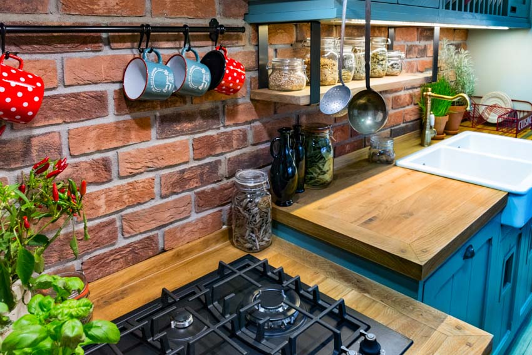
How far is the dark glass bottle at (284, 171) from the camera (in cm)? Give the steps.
Edges: (283, 126), (283, 207)
Real size ~ 24.0 cm
Apparent size = 207 - 126 = 81 px
Focal length ~ 460 px
Depth = focal length * real size / apparent size = 460 * 24.0 / 81 = 136.3 cm
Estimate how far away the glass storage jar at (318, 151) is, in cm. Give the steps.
Edges: (318, 123), (319, 188)
Real size ~ 22.1 cm
Apparent size = sqrt((319 - 318)**2 + (188 - 123)**2) = 65 px
Depth = focal length * real size / apparent size = 460 * 22.1 / 65 = 156.4 cm
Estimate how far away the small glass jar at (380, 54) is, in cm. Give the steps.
Edges: (380, 36), (378, 77)
Real size ~ 14.7 cm
Apparent size = sqrt((380 - 378)**2 + (77 - 36)**2) = 41 px
Depth = focal length * real size / apparent size = 460 * 14.7 / 41 = 164.9 cm
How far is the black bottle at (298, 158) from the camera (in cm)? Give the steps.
Edges: (297, 124), (301, 193)
Real size ~ 21.9 cm
Apparent size = sqrt((301 - 297)**2 + (193 - 124)**2) = 69 px
Depth = focal length * real size / apparent size = 460 * 21.9 / 69 = 146.0 cm
